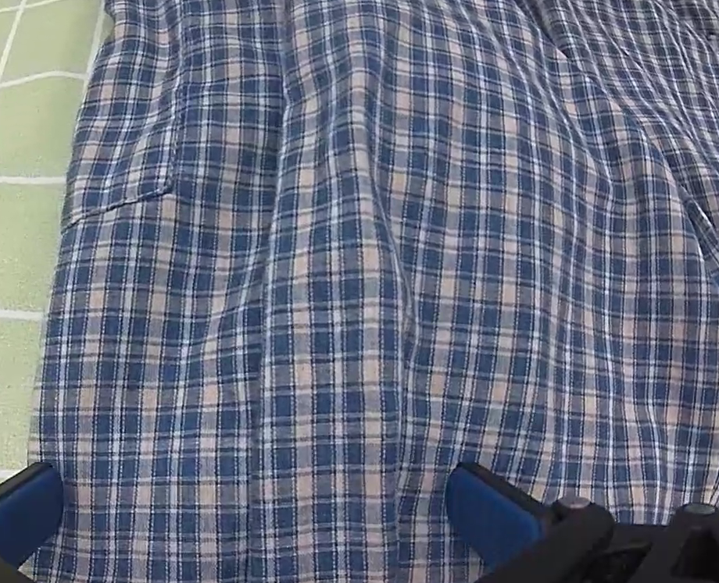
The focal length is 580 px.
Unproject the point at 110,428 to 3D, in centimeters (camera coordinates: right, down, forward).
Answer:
(-6.0, 3.3, 13.0)

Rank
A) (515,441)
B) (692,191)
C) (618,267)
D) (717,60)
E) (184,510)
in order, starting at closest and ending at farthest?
(184,510)
(515,441)
(618,267)
(692,191)
(717,60)

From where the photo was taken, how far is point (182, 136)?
158mm

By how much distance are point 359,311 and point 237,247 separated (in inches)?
1.59

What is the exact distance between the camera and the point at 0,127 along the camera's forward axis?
167 millimetres

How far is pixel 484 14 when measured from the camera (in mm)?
189

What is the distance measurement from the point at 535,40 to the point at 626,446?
0.138m

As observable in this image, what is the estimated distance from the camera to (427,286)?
150mm

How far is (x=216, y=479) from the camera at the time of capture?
128 millimetres

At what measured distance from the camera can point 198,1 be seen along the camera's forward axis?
0.179m

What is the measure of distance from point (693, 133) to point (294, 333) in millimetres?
201

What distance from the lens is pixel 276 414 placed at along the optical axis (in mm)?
129

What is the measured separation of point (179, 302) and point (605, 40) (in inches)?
8.46

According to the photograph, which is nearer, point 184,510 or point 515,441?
point 184,510

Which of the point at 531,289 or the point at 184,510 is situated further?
the point at 531,289

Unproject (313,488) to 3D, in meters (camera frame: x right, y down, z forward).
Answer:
(-0.009, 0.044, 0.125)

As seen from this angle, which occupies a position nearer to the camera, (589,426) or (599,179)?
(589,426)

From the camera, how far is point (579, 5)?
0.795 ft

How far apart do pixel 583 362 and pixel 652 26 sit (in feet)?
0.619

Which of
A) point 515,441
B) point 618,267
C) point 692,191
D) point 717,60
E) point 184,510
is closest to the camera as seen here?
point 184,510

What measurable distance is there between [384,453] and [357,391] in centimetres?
1.5

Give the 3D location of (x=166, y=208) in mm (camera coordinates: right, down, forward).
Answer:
(-51, -22, 148)

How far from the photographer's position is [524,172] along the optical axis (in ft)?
0.528
